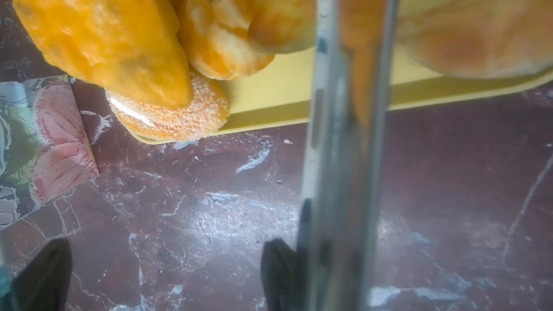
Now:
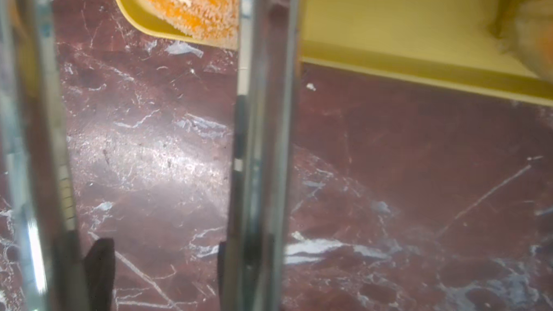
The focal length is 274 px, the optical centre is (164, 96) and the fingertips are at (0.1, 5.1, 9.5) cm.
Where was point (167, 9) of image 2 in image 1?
[144, 133]
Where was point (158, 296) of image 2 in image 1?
out of view
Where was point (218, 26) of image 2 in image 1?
[180, 131]
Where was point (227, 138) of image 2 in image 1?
[243, 204]
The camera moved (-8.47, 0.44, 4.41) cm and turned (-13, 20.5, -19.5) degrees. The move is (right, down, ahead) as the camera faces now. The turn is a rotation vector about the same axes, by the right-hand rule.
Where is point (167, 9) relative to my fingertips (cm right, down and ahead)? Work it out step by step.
Same point in image 1: (144, 133)
Lens distortion: small
With the camera's turn undone = (144, 133) rotated by (13, -20.5, 19.5) degrees = (38, 44)
Parallax in x = 38 - 167 = -129 px
Pixels from centre = 38 - 164 = -126 px
Depth = (focal length * move right - pixels from centre * move ahead) / parallax = (274 * (-8.47) - (-126) * 4.41) / (-129) = (-2320.78 - (-555.66)) / (-129) = -1765.12 / (-129) = 13.7 cm
Right of the camera: about 0.2 cm
Down from the camera: about -4.0 cm
From the fingertips = (right, down, depth) - fingertips = (0.2, -4.0, 13.7) - (0.1, 5.1, 9.5) = (0.1, -9.1, 4.2) cm
Between the fingers? no
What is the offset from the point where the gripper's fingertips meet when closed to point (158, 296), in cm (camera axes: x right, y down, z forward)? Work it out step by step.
Same point in image 1: out of view, so can't triangulate
Estimated depth: about 24.1 cm
Right of the camera: about -0.5 cm
Down from the camera: about 16.4 cm
From the fingertips = (right, down, depth) - fingertips = (-0.5, 16.4, 24.1) - (0.1, 5.1, 9.5) = (-0.6, 11.3, 14.6) cm
Between the fingers? no
